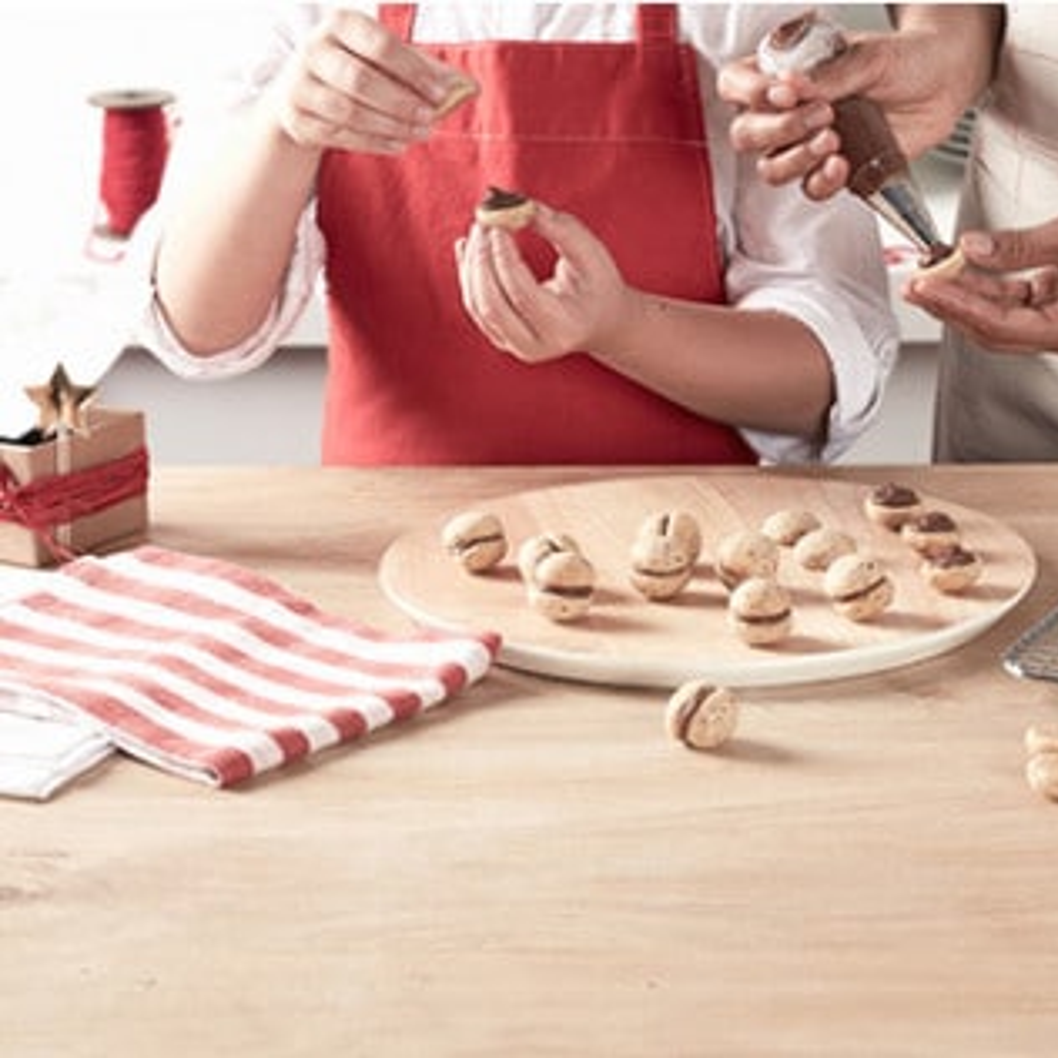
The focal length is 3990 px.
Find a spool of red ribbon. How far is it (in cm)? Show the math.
Location: (132, 155)
Opposite edges: (118, 239), (138, 88)
Size in the image = sqrt((138 - 118)^2 + (239 - 88)^2) = 152 px
Real size: about 13.0 cm
Depth = focal length * real size / size in the image = 3990 * 13.0 / 152 = 341.2 cm
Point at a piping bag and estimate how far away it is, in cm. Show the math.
Location: (858, 132)
Opposite edges: (788, 21), (935, 259)
Size in the image = sqrt((935 - 788)^2 + (259 - 21)^2) = 280 px
Real size: about 16.3 cm
Depth = focal length * real size / size in the image = 3990 * 16.3 / 280 = 232.3 cm
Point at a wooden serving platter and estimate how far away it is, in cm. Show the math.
Location: (701, 607)
Opposite edges: (380, 574), (1022, 587)
Size in the image = sqrt((1022 - 380)^2 + (587 - 574)^2) = 642 px
Real size: about 33.6 cm
Depth = focal length * real size / size in the image = 3990 * 33.6 / 642 = 208.8 cm
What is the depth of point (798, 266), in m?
2.492
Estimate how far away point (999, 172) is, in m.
2.548
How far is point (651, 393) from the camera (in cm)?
247.9
